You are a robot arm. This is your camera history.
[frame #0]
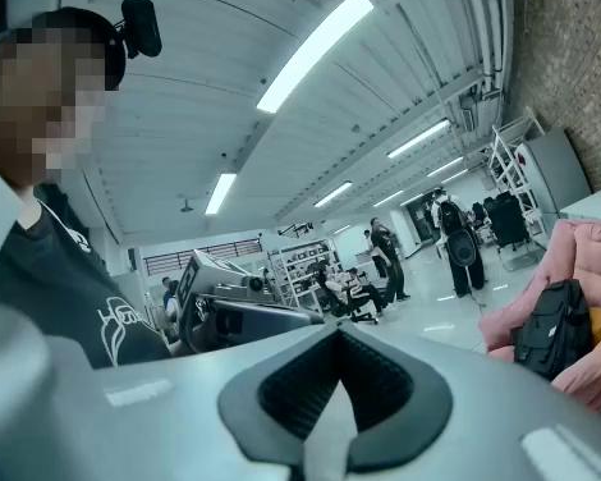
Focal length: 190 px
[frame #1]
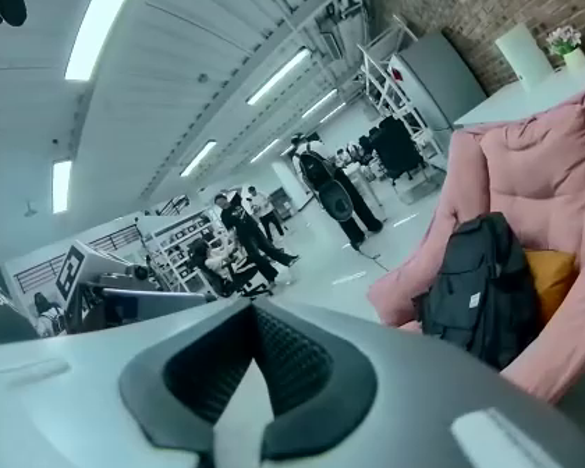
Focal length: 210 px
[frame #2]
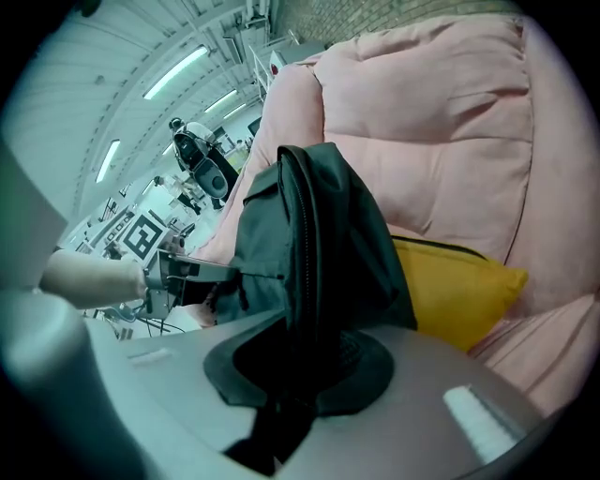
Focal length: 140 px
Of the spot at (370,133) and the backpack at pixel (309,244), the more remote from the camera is the spot at (370,133).
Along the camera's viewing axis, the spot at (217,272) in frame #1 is 8.3 feet out.
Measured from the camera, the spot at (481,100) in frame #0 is 5.8 feet away.
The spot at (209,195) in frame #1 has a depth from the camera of 13.8 feet.
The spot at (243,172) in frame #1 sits 13.7 feet from the camera.
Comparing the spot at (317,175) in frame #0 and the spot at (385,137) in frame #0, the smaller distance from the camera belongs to the spot at (385,137) in frame #0.
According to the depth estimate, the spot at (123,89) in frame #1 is 4.6 feet from the camera.
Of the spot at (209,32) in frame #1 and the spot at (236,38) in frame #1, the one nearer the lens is the spot at (209,32) in frame #1.
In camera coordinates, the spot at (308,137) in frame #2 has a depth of 0.9 feet.
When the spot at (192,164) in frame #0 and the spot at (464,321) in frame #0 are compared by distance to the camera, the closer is the spot at (464,321) in frame #0.
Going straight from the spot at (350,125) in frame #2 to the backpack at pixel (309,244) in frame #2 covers 0.8 feet.
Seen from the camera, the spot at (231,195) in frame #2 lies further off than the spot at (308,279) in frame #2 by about 0.8 feet.
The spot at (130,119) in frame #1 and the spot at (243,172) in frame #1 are 8.3 feet apart.
